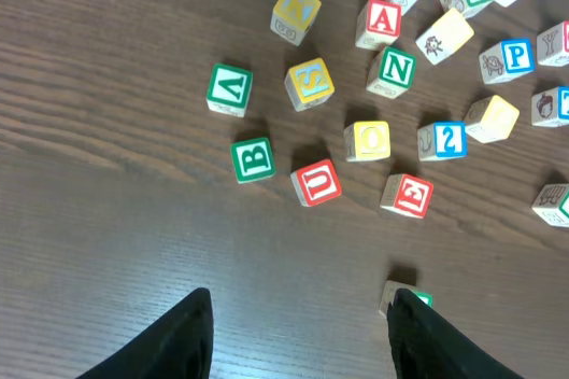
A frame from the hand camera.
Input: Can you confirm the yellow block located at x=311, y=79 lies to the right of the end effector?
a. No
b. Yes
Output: b
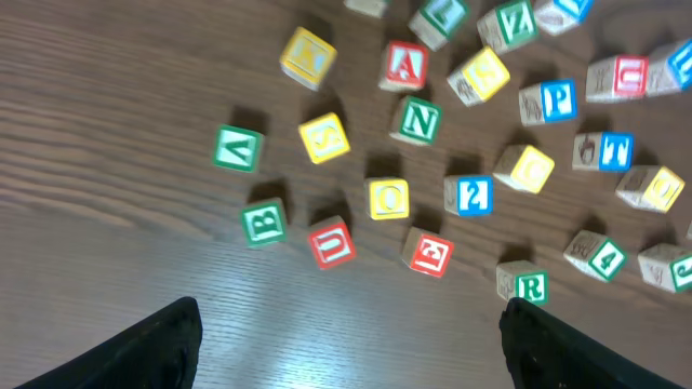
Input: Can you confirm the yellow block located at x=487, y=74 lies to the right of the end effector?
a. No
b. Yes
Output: b
